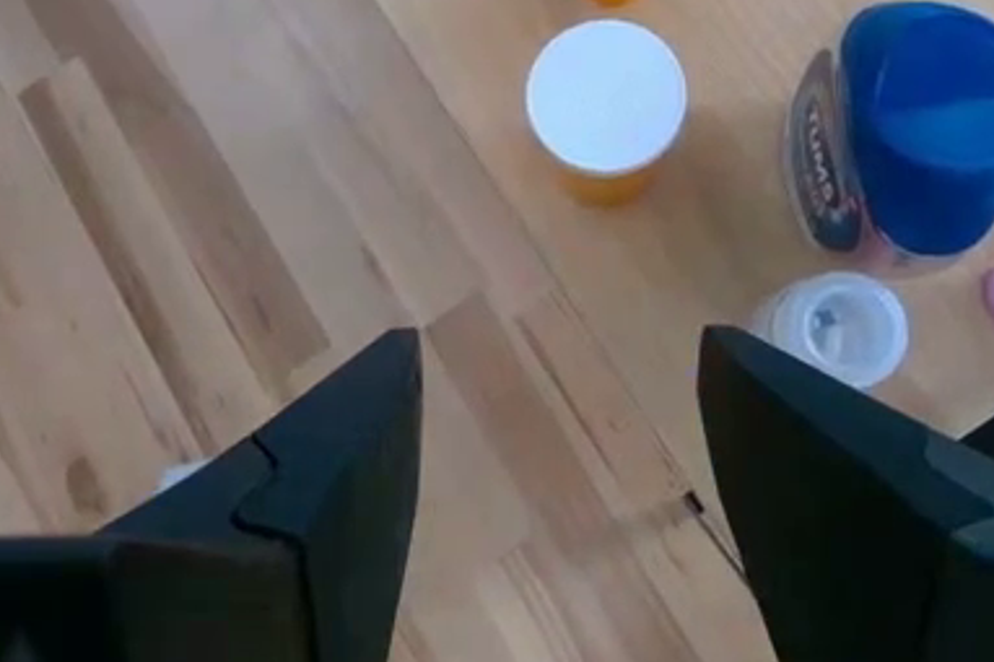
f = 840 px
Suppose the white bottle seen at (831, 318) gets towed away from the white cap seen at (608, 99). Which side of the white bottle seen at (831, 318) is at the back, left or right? Left
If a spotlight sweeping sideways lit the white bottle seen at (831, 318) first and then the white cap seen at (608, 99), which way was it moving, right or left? Left
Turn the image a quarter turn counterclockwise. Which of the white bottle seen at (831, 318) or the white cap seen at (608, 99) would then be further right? The white bottle
